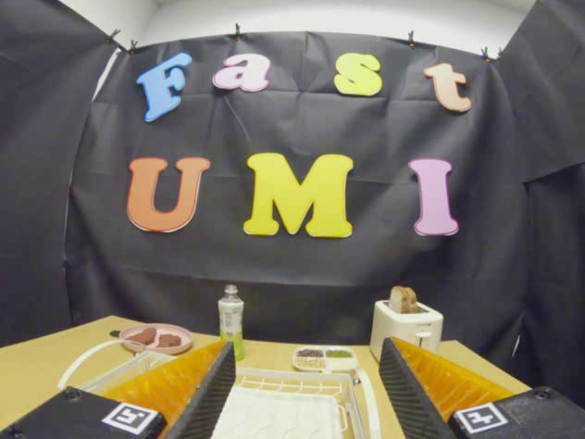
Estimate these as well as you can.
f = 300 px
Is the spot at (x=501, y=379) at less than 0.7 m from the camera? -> Yes.
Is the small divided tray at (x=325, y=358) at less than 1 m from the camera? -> Yes.
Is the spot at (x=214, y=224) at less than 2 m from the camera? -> Yes.
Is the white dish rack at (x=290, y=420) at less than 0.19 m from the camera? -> No.
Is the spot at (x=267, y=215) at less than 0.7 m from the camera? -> No.
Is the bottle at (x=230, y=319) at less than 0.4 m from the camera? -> No.
